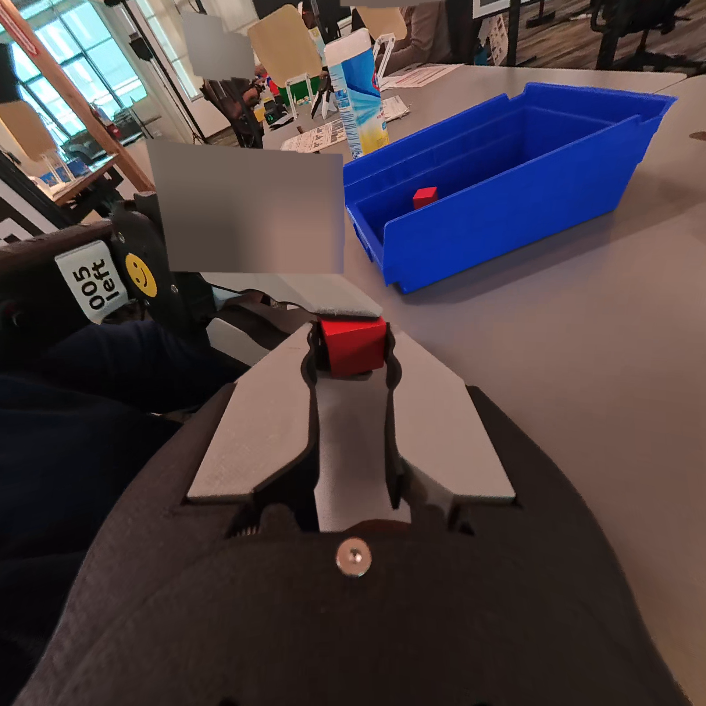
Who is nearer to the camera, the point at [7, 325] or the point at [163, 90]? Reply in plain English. The nearer one is the point at [7, 325].
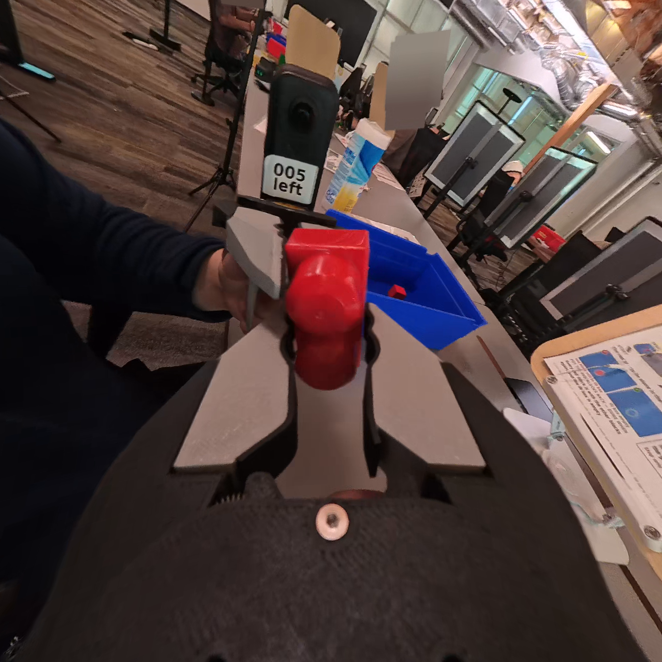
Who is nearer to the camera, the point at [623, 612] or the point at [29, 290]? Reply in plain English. The nearer one is the point at [29, 290].
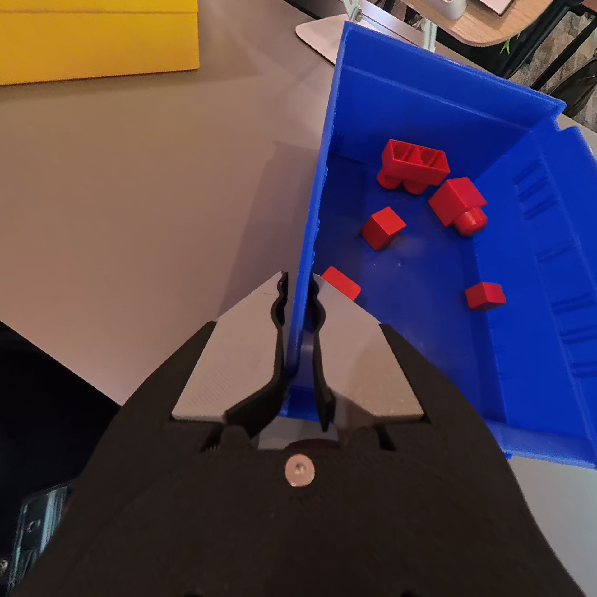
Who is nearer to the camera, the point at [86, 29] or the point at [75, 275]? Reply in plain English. The nearer one is the point at [75, 275].
